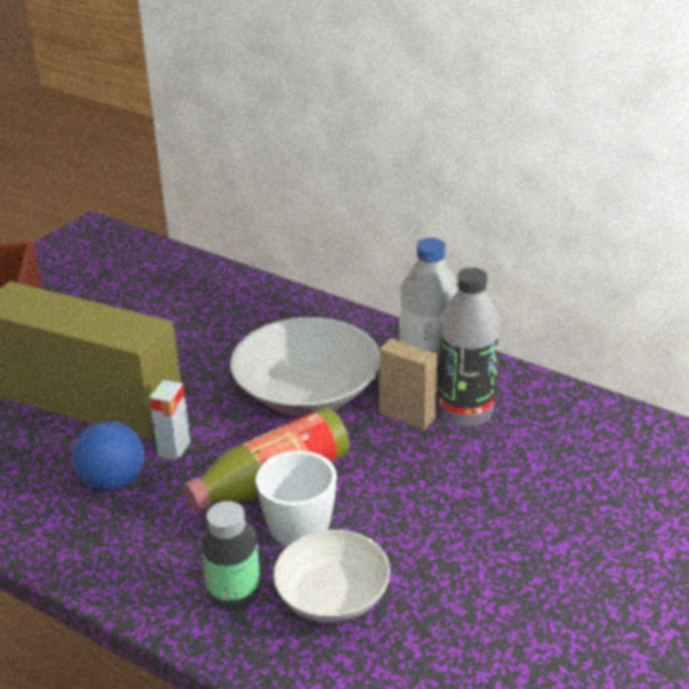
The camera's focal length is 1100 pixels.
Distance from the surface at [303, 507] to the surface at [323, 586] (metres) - 0.071 m
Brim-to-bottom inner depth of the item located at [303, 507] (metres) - 0.054 m
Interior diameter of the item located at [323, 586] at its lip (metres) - 0.096 m
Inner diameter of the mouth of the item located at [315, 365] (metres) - 0.152 m
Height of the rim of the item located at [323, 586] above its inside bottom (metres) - 0.025 m
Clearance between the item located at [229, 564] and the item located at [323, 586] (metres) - 0.015 m
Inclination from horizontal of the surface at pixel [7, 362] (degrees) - 90°
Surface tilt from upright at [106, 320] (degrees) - 90°
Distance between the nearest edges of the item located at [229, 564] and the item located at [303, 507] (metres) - 0.037 m
